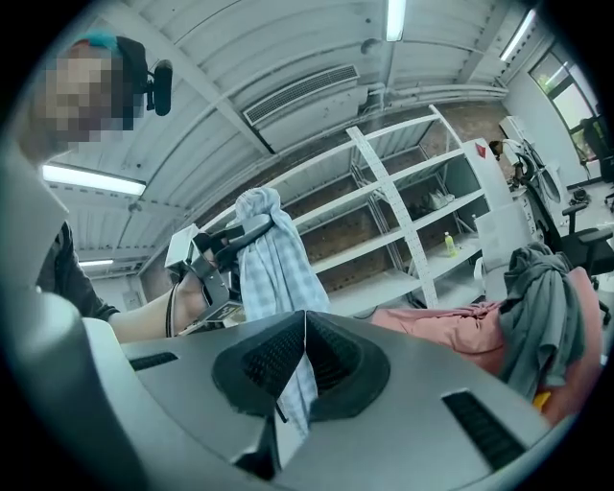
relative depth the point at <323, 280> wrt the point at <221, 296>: 1.61 m
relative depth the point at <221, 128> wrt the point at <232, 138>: -0.21 m
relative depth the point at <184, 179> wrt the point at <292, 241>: 1.52 m
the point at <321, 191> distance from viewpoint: 1.76 m
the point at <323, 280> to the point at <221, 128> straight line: 2.27 m
